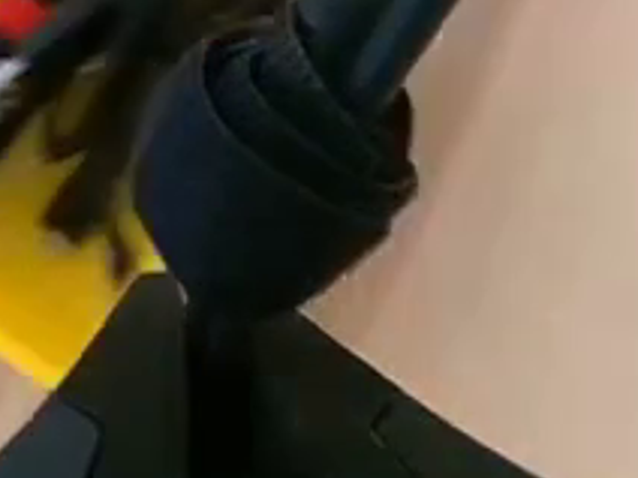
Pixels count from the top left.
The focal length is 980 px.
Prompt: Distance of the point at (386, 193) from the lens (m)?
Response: 0.079 m.

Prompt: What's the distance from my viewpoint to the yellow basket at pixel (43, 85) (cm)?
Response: 23.2 cm.

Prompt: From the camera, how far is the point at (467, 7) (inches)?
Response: 10.8 in.

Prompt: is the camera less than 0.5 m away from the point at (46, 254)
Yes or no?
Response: Yes.

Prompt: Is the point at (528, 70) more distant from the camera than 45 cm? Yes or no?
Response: No.

